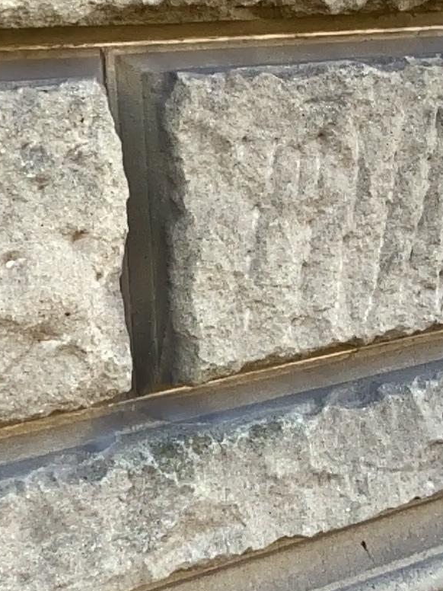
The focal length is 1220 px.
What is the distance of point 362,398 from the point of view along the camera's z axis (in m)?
1.89

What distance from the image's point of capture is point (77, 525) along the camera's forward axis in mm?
1584

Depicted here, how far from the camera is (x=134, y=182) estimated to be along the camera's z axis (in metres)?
1.60

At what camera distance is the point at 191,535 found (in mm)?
1708

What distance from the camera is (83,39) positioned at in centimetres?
162

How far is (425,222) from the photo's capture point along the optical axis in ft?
6.28

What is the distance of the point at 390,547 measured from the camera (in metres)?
2.02

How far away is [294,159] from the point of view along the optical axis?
1735 mm

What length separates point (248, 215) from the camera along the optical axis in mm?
1698
